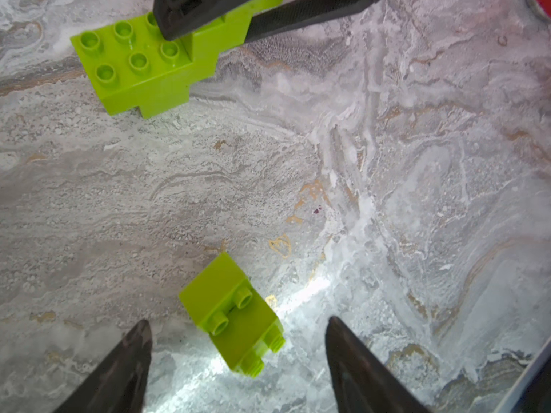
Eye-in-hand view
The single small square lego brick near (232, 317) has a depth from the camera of 12.5 centimeters.
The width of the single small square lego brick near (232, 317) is 3.1 centimeters.
